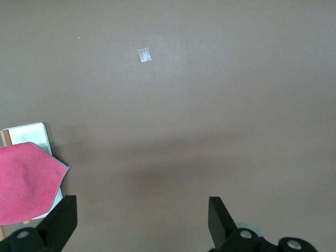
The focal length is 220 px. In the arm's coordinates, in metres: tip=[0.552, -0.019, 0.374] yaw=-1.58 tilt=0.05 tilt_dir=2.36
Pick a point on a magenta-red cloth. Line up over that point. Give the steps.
Magenta-red cloth: at (12, 183)
Going straight down, the gripper lands at: (160, 121)
Offset right in the image ≈ -0.295 m
Offset up in the image ≈ -0.104 m
Image right, in the arm's axes = (cos(yaw), sin(yaw)) = (cos(-1.58), sin(-1.58)) = (-0.009, -1.000)
Image up, in the arm's axes = (-sin(yaw), cos(yaw)) = (1.000, -0.009)
Move = offset right · image right + offset up · image up = -0.295 · (-0.009, -1.000) + (-0.104) · (1.000, -0.009) = (-0.101, 0.296) m
Target = tip + move = (0.552, -0.019) + (-0.101, 0.296) = (0.451, 0.277) m
Length of the move = √((-0.101)² + 0.296²) = 0.313 m
Already lined up (within 0.02 m)? 0.313 ≥ 0.02, so no
